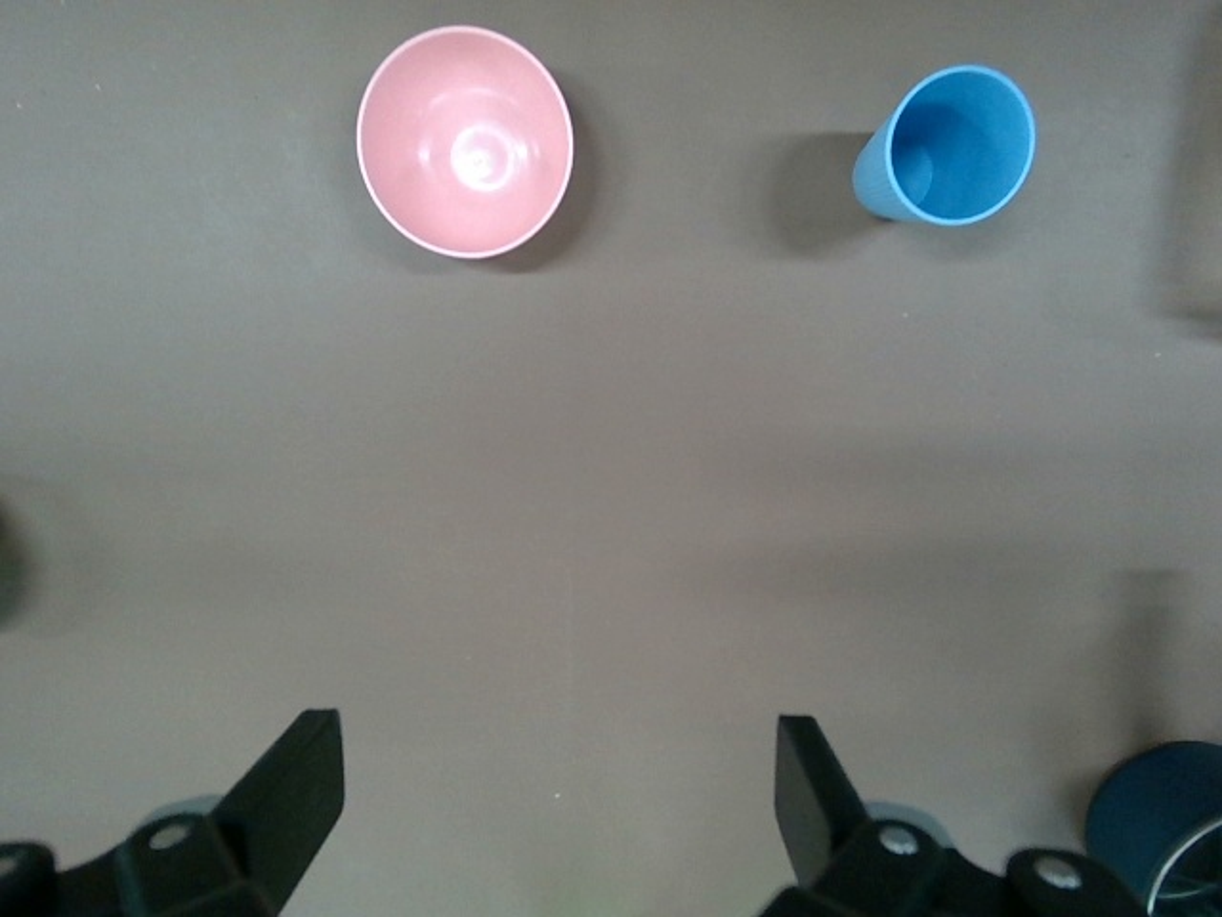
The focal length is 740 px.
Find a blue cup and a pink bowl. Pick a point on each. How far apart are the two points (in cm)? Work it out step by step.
Blue cup: pixel (948, 161), depth ≈ 49.0 cm
Pink bowl: pixel (464, 128), depth ≈ 49.5 cm
Gap across the image ≈ 32.4 cm
Depth gap = 49.5 − 49.0 = 0.5 cm
Total distance = √(gap across the image² + depth gap²) = √(32.4² + 0.5²) = 32.4 cm
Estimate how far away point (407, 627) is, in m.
0.59
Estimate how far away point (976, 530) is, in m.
0.57
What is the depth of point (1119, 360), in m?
0.54
